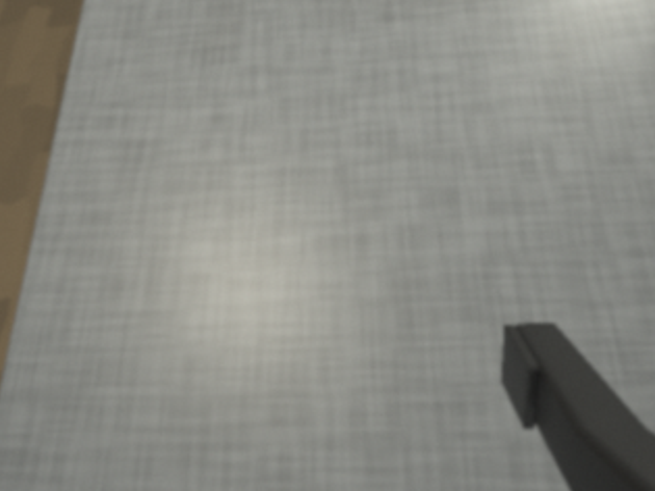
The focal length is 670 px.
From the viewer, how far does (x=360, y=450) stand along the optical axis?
7.44 inches

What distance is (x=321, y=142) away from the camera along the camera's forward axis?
0.230 meters

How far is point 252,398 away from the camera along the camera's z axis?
0.647ft

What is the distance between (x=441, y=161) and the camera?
22.3 cm

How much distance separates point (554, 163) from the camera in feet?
0.718

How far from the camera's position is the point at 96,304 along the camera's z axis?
0.701 ft

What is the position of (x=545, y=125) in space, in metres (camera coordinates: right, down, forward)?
(0.072, -0.040, 0.225)

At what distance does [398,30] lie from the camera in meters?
0.247

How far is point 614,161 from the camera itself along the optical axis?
217 mm

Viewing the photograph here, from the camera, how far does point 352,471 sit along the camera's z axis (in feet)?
0.613
